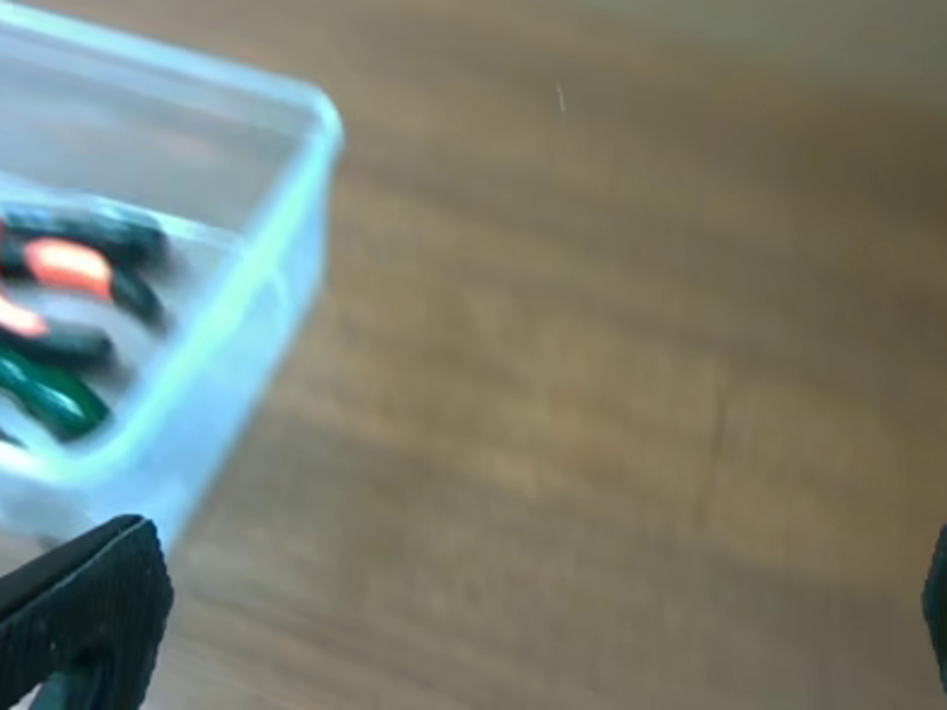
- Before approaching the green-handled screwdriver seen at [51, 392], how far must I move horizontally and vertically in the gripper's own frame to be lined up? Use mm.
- left 200 millimeters / down 102 millimeters
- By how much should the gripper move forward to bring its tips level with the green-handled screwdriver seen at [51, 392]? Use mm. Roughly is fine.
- about 191 millimeters
